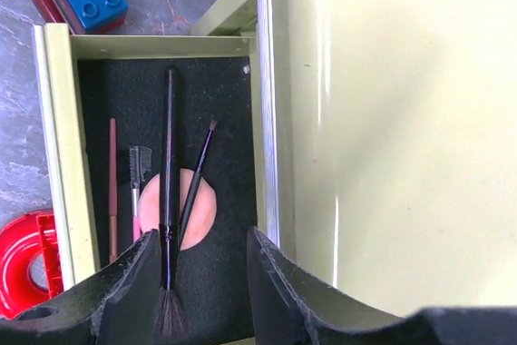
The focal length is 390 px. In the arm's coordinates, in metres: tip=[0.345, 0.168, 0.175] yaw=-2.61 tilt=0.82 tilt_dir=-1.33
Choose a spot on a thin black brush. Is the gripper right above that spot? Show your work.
Thin black brush: pixel (170, 318)
Spot straight below the gripper: (151, 198)
Gap right in the picture: about 0.016 m
Gap up in the picture: about -0.095 m
Picture right, in the arm's axes = (cos(yaw), sin(yaw)) = (cos(-2.61), sin(-2.61)) = (-0.862, -0.507)
Picture up, in the arm's axes = (-sin(yaw), cos(yaw)) = (0.507, -0.862)
Move = gap right * picture right + gap up * picture up = 0.016 * (-0.862, -0.507) + (-0.095) * (0.507, -0.862) = (-0.062, 0.074) m
New position = tip + move = (0.345, 0.168) + (-0.062, 0.074) = (0.283, 0.242) m
Distance to move = sqrt((-0.062)^2 + 0.074^2) = 0.097 m
Lined up (within 0.02 m)? 0.097 >= 0.02, so no
